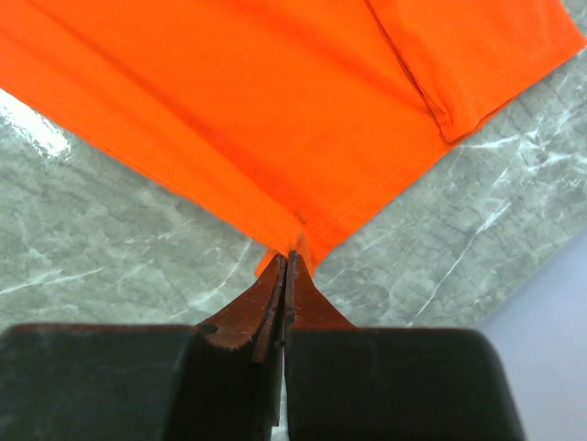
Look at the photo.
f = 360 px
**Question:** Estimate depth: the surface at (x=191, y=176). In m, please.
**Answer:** 0.167m.

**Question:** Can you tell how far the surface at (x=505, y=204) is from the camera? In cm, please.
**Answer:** 25.4cm.

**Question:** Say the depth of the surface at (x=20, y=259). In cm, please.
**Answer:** 20.1cm.

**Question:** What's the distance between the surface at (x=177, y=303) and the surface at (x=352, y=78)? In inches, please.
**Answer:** 6.8in.

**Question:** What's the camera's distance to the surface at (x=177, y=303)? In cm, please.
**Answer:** 22.2cm.

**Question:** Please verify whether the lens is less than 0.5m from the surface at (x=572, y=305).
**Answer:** Yes.

